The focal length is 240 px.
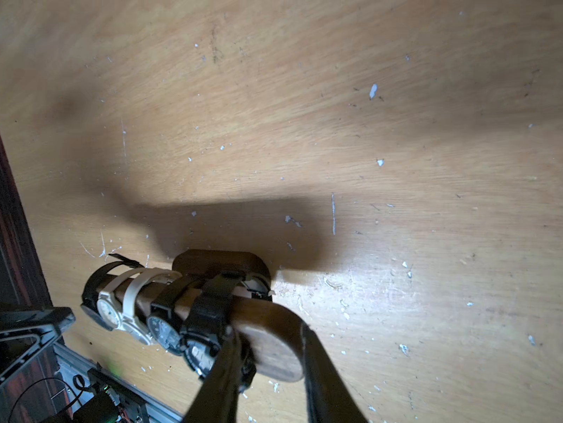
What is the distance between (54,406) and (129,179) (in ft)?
2.480

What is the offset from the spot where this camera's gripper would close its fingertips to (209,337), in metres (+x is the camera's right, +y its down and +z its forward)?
(-0.038, 0.022, 0.046)

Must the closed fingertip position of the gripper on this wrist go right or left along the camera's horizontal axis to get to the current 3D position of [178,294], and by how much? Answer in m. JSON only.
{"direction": "left", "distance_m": 0.073}

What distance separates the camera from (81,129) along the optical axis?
0.328m

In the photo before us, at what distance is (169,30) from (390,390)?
36.7 centimetres

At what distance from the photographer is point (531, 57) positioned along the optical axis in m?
0.131

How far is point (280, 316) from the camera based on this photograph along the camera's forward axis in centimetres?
14.3

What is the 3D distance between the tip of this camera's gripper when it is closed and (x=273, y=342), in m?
0.045

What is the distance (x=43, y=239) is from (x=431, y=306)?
0.697 metres

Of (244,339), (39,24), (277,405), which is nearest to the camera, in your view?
(244,339)

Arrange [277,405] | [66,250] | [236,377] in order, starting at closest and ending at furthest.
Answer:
[236,377]
[277,405]
[66,250]

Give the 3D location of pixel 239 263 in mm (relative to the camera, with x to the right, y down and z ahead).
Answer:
(-42, 48, 231)

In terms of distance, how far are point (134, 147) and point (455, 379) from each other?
37.9 centimetres

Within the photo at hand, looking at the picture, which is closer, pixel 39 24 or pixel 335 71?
pixel 335 71

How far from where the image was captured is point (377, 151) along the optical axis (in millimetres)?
171

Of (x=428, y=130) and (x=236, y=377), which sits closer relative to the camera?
(x=236, y=377)

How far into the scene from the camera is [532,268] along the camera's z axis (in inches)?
5.91

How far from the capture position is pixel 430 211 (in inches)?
6.51

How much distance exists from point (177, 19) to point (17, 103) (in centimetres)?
43.7

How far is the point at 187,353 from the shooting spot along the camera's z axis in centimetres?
15.2

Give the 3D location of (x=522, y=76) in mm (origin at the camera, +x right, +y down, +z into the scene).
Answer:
(127, -67, 134)

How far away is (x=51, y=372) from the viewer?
602 millimetres

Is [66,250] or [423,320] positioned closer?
[423,320]

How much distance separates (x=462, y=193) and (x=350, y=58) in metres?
0.109

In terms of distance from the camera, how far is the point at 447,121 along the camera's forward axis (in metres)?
0.151

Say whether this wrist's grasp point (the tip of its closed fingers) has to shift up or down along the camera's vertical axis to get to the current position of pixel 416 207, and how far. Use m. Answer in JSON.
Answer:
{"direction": "up", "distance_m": 0.053}

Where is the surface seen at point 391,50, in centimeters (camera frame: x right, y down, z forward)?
(6.9, -9.5, 15.5)
